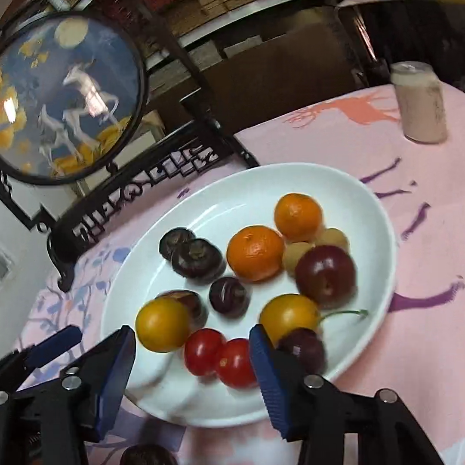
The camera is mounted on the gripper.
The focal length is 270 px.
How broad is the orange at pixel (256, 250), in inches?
about 1.7 in
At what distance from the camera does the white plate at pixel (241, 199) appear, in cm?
about 28.1 cm
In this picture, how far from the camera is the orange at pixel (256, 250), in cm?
about 18.8 cm
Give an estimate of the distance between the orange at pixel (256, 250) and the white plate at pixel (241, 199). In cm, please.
about 11.1 cm
